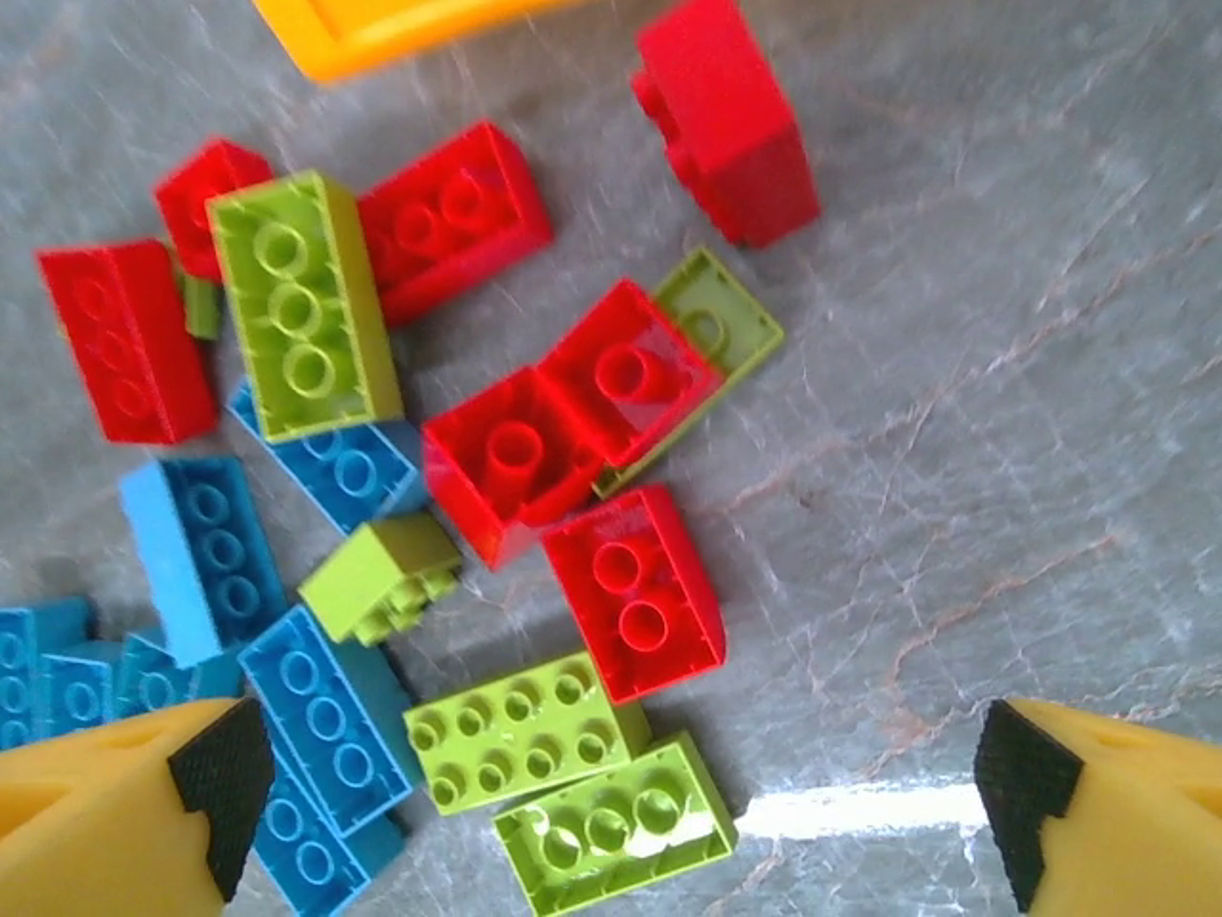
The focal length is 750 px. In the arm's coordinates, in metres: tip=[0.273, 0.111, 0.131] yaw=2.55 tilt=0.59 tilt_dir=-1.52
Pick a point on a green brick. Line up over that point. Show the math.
Green brick: at (724, 321)
Going straight down, the gripper lands at: (777, 587)
Error right in the picture ≈ -0.010 m
Error up in the picture ≈ 0.069 m
Picture right, in the arm's axes = (cos(yaw), sin(yaw)) = (cos(2.55), sin(2.55)) = (-0.830, 0.558)
Picture up, in the arm's axes = (-sin(yaw), cos(yaw)) = (-0.558, -0.830)
Move = error right × picture right + error up × picture up = -0.010 × (-0.830, 0.558) + 0.069 × (-0.558, -0.830) = (-0.030, -0.063) m
New position = tip + move = (0.273, 0.111) + (-0.030, -0.063) = (0.243, 0.048) m
Length of the move = √((-0.030)² + (-0.063)²) = 0.070 m
Lined up already (within 0.02 m)? 0.070 ≥ 0.02, so no
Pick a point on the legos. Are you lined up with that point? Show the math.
Legos: at (480, 497)
Going straight down, the gripper lands at: (777, 587)
Error right in the picture ≈ -0.058 m
Error up in the picture ≈ 0.025 m
Picture right, in the arm's axes = (cos(yaw), sin(yaw)) = (cos(2.55), sin(2.55)) = (-0.830, 0.558)
Picture up, in the arm's axes = (-sin(yaw), cos(yaw)) = (-0.558, -0.830)
Move = error right × picture right + error up × picture up = -0.058 × (-0.830, 0.558) + 0.025 × (-0.558, -0.830) = (0.034, -0.053) m
New position = tip + move = (0.273, 0.111) + (0.034, -0.053) = (0.307, 0.058) m
Length of the move = √(0.034² + (-0.053)²) = 0.063 m
Lined up (within 0.02 m)? 0.063 ≥ 0.02, so no
